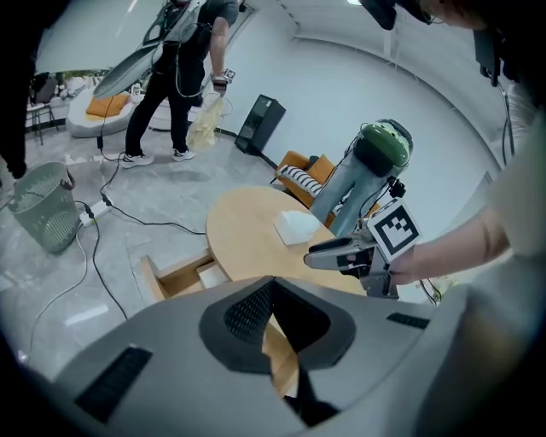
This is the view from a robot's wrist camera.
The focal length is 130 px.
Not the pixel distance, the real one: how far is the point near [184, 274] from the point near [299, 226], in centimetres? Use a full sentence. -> The straight-line distance between the point near [184, 274] and the point near [299, 226] is 30 cm.
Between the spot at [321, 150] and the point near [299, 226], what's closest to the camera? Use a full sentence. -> When the spot at [321, 150] and the point near [299, 226] are compared by distance to the camera, the closer is the point near [299, 226].
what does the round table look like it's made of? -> light wood
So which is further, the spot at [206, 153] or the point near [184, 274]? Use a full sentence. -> When the spot at [206, 153] and the point near [184, 274] are compared by camera distance, the farther is the spot at [206, 153].
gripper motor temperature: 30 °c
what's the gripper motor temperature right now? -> 30 °c
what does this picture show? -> a gripper's view of a round table in a bright room, with a few people around and another gripper with a black and white marker reaching over the table.
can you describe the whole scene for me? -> it's a bright room with white walls and a shiny grey floor, seen past a grey gripper. a round wooden table with a white item on it sits in the middle, with an open drawer below. people wearing gear are around it, one holding a plastic bag, and there are orange seats, a green basket and cables on the floor.
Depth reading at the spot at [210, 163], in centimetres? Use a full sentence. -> The estimated depth of the spot at [210, 163] from the camera is 133 cm.
